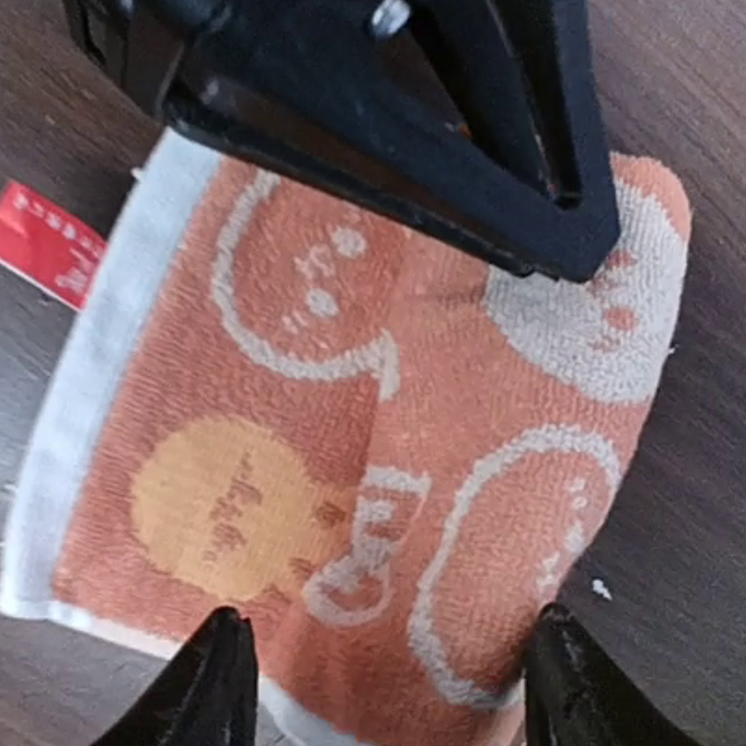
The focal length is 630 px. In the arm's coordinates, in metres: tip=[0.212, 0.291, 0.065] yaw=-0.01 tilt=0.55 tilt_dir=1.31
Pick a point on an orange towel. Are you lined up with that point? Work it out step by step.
Orange towel: at (335, 452)
Going straight down, the gripper lands at: (378, 609)
Offset right in the picture ≈ -0.005 m
Offset up in the picture ≈ 0.027 m
Picture right, in the arm's axes = (cos(yaw), sin(yaw)) = (cos(-0.01), sin(-0.01)) = (1.000, -0.010)
Picture up, in the arm's axes = (-sin(yaw), cos(yaw)) = (0.010, 1.000)
Move = offset right · picture right + offset up · picture up = -0.005 · (1.000, -0.010) + 0.027 · (0.010, 1.000) = (-0.005, 0.027) m
New position = tip + move = (0.212, 0.291) + (-0.005, 0.027) = (0.207, 0.318) m
Length of the move = √((-0.005)² + 0.027²) = 0.027 m
Lined up (within 0.02 m)? 0.027 ≥ 0.02, so no
